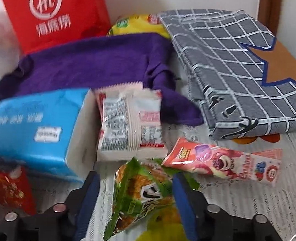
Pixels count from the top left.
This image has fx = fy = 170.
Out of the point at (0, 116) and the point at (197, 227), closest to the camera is the point at (197, 227).
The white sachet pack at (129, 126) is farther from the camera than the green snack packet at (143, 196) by 5 centimetres.
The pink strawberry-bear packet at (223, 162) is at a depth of 14 centimetres.
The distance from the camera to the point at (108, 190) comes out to 15 centimetres.
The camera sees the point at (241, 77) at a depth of 21 centimetres.
